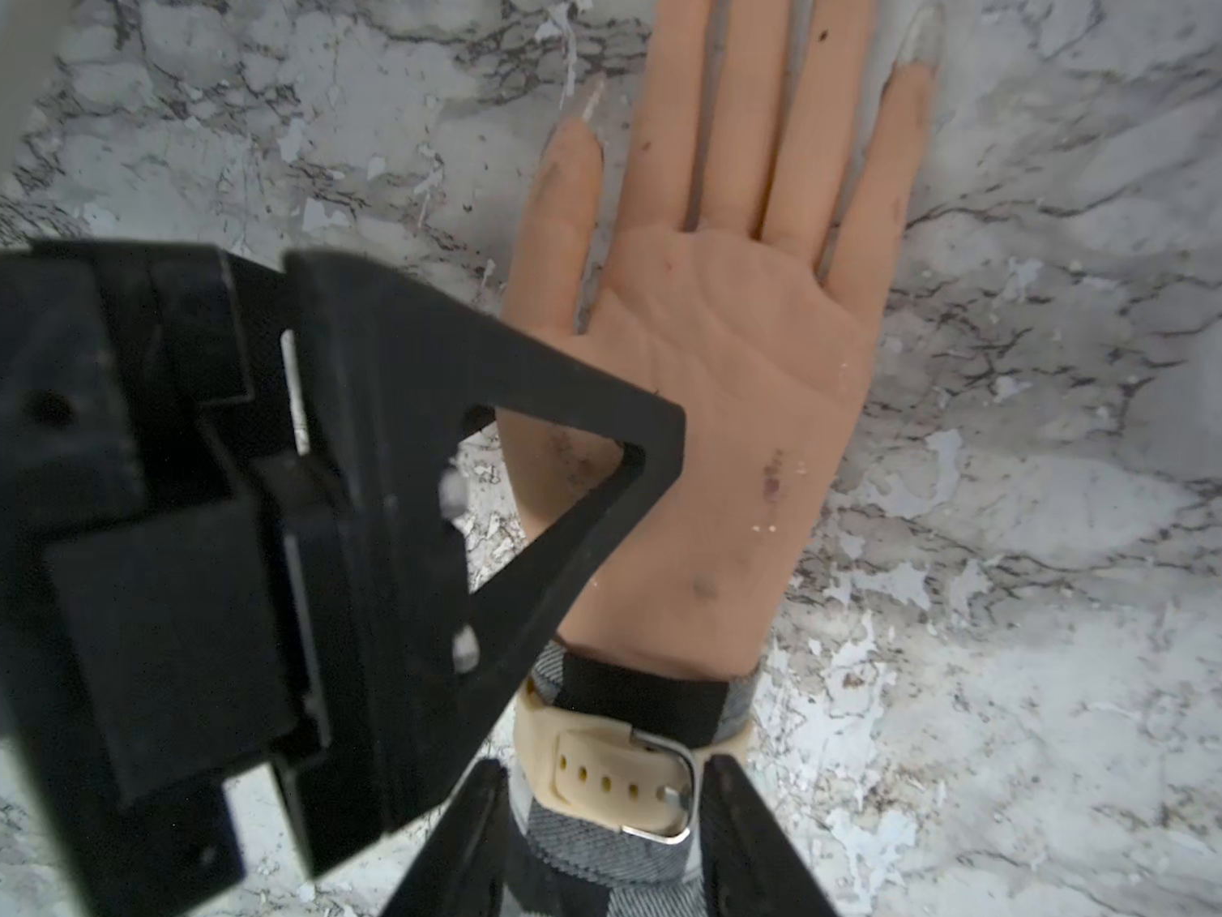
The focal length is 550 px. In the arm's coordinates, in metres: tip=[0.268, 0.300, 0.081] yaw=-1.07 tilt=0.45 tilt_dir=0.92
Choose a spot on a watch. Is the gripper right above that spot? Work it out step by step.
Watch: pixel (565, 763)
Spot straight below the gripper: (637, 646)
Offset right in the image ≈ -0.009 m
Offset up in the image ≈ -0.006 m
Image right, in the arm's axes = (cos(yaw), sin(yaw)) = (cos(-1.07), sin(-1.07)) = (0.480, -0.877)
Image up, in the arm's axes = (-sin(yaw), cos(yaw)) = (0.877, 0.480)
Move = offset right · image right + offset up · image up = -0.009 · (0.480, -0.877) + (-0.006) · (0.877, 0.480) = (-0.010, 0.005) m
New position = tip + move = (0.268, 0.300) + (-0.010, 0.005) = (0.258, 0.305) m
Distance to move = √((-0.010)² + 0.005²) = 0.011 m
Lined up (within 0.02 m)? 0.011 < 0.02, so yes
